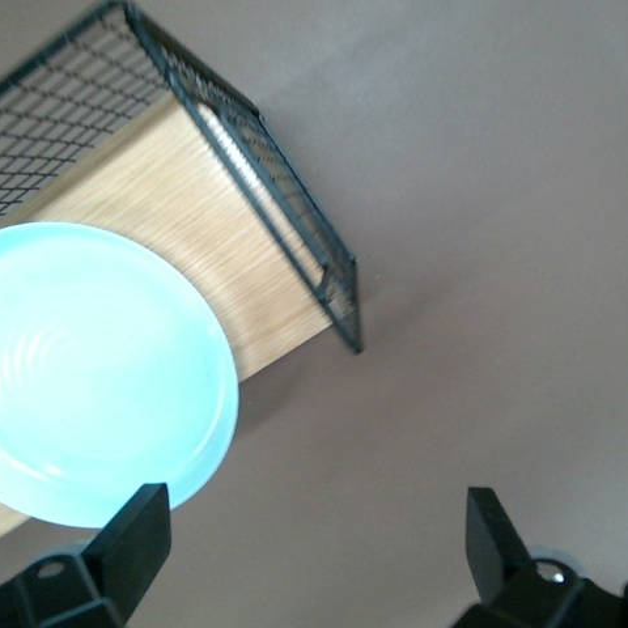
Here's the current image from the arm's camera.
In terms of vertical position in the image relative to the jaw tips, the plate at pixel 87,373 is further up.
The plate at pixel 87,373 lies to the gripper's left.
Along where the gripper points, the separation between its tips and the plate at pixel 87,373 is 138 millimeters.
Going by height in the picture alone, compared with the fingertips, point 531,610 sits lower.
